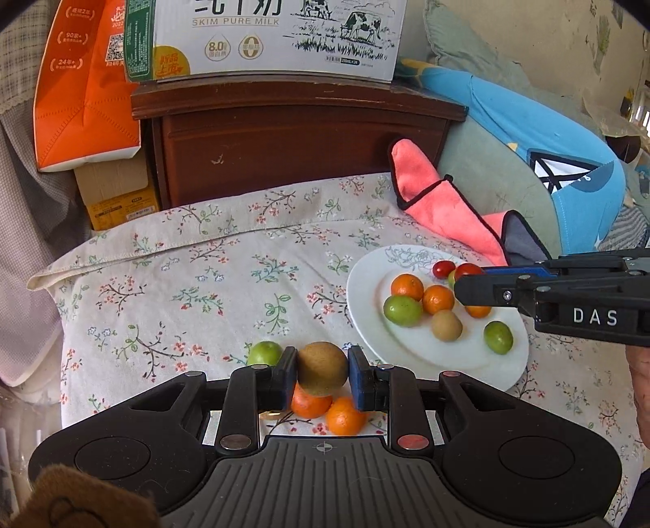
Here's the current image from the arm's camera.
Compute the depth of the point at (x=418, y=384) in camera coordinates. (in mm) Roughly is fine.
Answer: 98
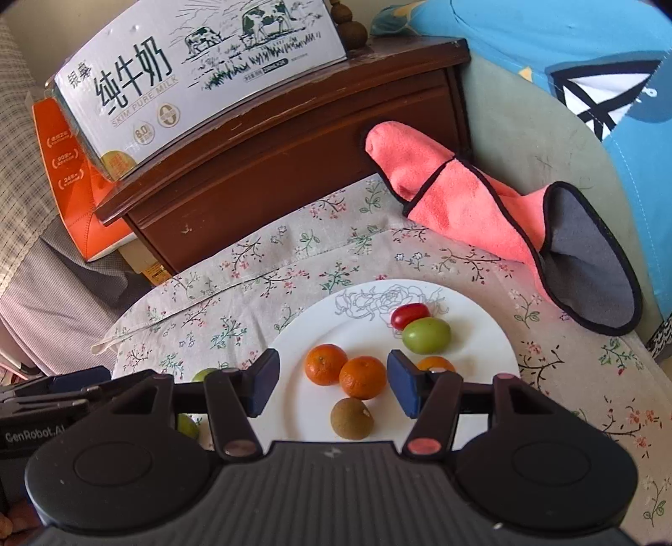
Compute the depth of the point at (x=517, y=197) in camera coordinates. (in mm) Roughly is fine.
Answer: 291
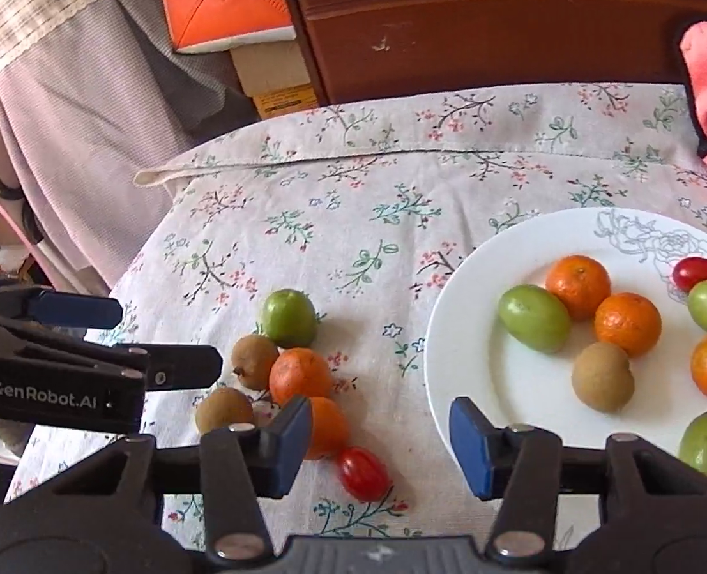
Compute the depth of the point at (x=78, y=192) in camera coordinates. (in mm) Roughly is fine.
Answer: 582
